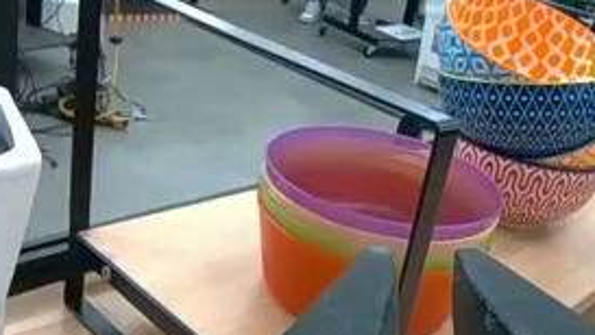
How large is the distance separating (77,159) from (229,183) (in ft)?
6.85

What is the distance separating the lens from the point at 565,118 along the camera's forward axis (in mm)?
404

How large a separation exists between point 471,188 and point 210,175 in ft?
7.05

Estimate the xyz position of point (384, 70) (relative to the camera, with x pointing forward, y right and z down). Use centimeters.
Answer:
(402.6, 50.7, -55.7)

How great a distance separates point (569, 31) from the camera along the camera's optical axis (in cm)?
45.2

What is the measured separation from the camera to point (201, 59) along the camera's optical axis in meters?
3.71

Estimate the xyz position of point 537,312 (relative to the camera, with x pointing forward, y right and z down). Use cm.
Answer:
(7.9, 2.8, 1.7)

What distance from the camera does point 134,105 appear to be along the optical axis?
116.55 inches

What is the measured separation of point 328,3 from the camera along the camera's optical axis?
4985mm

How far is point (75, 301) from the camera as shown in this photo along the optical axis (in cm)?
39.6

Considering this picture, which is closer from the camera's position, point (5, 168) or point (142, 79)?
point (5, 168)

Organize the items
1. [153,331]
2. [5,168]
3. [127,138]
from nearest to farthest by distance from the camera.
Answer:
[5,168]
[153,331]
[127,138]

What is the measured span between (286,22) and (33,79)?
2058 millimetres

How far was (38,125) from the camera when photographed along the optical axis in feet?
8.55

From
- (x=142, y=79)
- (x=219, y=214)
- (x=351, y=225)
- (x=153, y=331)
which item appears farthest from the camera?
(x=142, y=79)

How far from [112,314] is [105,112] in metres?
2.50

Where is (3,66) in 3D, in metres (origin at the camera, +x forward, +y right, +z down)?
(2.462, -0.985, -0.343)

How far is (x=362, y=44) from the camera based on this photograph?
446.5cm

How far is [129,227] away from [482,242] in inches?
7.72

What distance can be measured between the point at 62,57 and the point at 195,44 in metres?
0.88

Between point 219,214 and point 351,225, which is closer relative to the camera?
point 351,225

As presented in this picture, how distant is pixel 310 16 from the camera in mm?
4822
